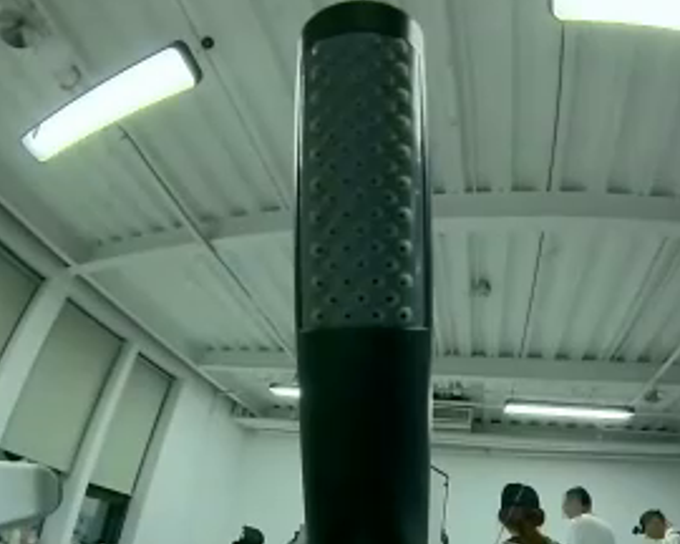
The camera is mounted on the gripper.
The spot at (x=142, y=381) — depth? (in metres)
3.61
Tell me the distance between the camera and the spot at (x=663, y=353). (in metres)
2.39
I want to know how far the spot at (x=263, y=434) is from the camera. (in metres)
4.40
